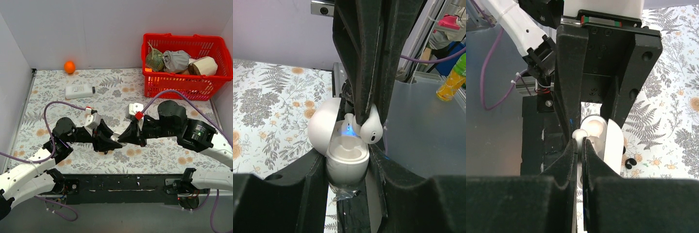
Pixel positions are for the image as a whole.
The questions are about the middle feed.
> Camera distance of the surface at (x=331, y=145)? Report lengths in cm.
10.3 centimeters
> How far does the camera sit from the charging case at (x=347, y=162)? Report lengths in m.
0.094 meters
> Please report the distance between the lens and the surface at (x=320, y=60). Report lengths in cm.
73.7 centimeters
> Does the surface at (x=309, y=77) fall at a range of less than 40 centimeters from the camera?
no
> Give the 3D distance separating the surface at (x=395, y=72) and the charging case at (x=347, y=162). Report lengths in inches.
2.1 inches
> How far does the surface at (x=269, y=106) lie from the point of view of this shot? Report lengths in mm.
530 millimeters
